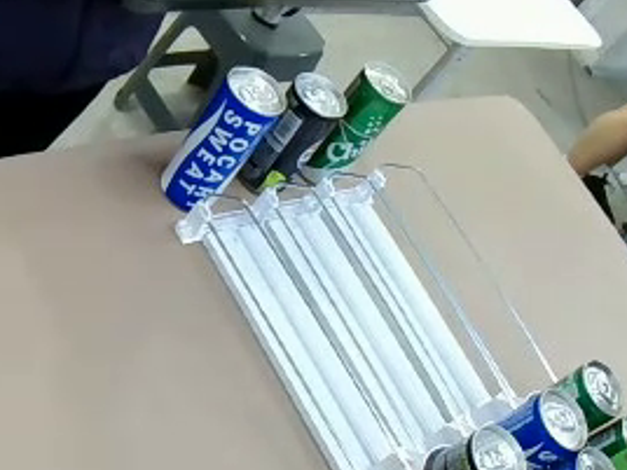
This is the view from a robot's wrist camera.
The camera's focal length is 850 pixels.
### Of the two, the spot at (529,370) and the spot at (506,108), which one is farther back?
spot at (506,108)

### I'd like the distance from the camera to the spot at (384,258). Give it in cm. Leave out the unit.
82.4

### How far does the camera sit from the spot at (242,90)? Give it in cm. Leave out the unit.
65.3

### What is the distance between the camera and the spot at (181,24)? Give it in cm. Leave out the unit.
200.2

### Give me the range from the camera to the spot at (218,450). Give it in cm. Leave out the unit.
60.6

### Using depth, how far is the spot at (307,438) from the spot at (242,90)? Give it in cm. Leave out the unit.
27.7

